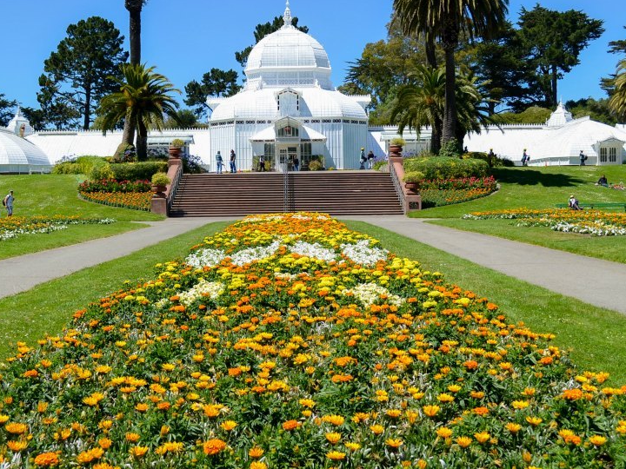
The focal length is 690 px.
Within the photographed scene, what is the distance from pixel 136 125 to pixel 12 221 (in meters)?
13.9

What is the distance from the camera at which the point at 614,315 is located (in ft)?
27.5

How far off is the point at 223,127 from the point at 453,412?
4473 cm

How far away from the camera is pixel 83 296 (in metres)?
9.48

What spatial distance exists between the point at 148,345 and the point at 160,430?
6.57 ft

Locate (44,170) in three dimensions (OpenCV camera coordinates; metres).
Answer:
(-21.65, -5.16, 54.31)

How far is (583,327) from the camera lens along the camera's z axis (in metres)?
7.64

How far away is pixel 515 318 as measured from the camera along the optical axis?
7968 millimetres

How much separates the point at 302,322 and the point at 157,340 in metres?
1.61

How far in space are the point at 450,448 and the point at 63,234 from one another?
2004 centimetres

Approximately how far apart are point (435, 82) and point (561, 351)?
113ft

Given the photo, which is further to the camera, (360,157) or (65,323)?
(360,157)

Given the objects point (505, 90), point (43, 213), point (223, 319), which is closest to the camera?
point (223, 319)

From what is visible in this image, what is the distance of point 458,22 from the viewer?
3567cm

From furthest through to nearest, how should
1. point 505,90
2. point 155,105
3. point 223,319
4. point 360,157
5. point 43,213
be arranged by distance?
1. point 505,90
2. point 360,157
3. point 155,105
4. point 43,213
5. point 223,319

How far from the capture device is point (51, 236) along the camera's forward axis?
2111cm

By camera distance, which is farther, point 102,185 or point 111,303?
point 102,185

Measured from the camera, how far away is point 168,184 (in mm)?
32069

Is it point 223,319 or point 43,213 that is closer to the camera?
point 223,319

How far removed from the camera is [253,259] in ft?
37.7

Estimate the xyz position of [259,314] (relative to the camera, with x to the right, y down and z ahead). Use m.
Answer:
(-0.56, 0.84, 7.13)

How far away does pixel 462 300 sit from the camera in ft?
24.3

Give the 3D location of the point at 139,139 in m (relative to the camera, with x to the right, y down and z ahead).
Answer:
(-9.97, -5.47, 38.85)
